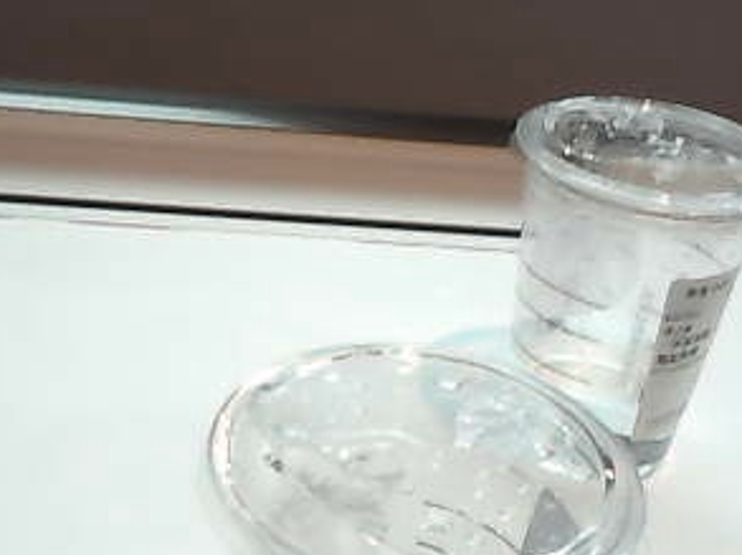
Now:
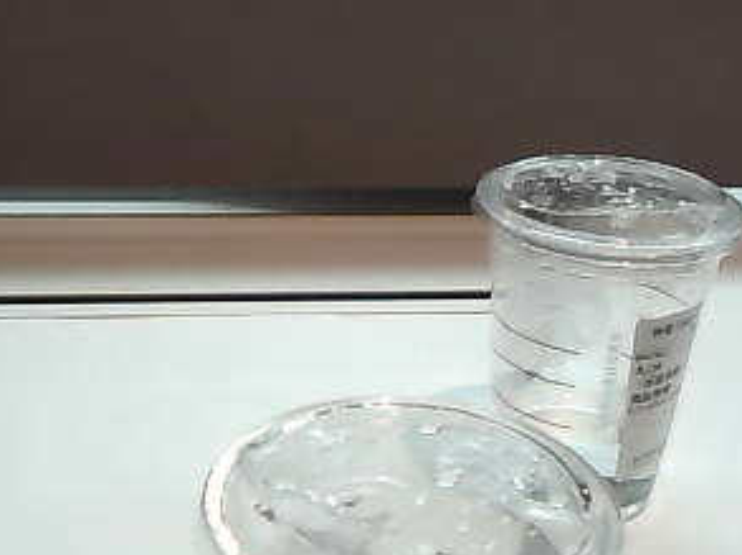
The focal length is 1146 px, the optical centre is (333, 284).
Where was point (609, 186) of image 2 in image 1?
[655, 135]
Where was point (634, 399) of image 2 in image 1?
[659, 359]
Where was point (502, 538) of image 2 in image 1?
[519, 508]
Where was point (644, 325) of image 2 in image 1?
[679, 285]
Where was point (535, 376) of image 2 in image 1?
[558, 326]
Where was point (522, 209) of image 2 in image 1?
[564, 153]
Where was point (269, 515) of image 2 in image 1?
[277, 466]
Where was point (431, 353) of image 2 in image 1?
[451, 290]
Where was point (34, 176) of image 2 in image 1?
[57, 72]
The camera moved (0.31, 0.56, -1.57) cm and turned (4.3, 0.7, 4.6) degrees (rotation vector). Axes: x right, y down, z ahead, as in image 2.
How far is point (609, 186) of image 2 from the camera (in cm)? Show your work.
Match in image 1: (655, 135)
Lens distortion: small
Corrected for the turn = (655, 135) rotated by (-4.3, -0.7, -4.6) degrees = (628, 198)
Disparity in x = 628 − 609 = 19 px
Pixels from centre = 628 − 333 = 295 px
Depth = (focal length × move right − pixels from centre × move ahead) / disparity = (1146 × 0.31 − 295 × (-1.57)) / 19 = (355.26 − (-463.15)) / 19 = 818.41 / 19 = 43.1 cm
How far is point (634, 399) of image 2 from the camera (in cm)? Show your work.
Match in image 1: (659, 359)
Lens distortion: small
Corrected for the turn = (659, 359) rotated by (-4.3, -0.7, -4.6) degrees = (655, 419)
Disparity in x = 655 − 634 = 21 px
Pixels from centre = 655 − 333 = 322 px
Depth = (focal length × move right − pixels from centre × move ahead) / disparity = (1146 × 0.31 − 322 × (-1.57)) / 21 = (355.26 − (-505.54)) / 21 = 860.8 / 21 = 41.0 cm
